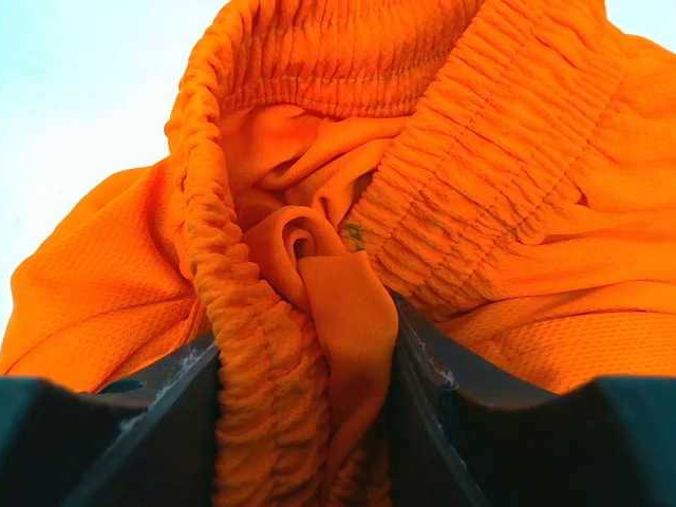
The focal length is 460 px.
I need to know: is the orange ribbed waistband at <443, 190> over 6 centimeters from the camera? yes
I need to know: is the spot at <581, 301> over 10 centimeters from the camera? yes
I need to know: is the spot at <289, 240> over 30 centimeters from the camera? no
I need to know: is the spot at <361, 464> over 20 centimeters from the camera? no
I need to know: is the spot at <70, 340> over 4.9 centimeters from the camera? yes
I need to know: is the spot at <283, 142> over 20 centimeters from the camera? no
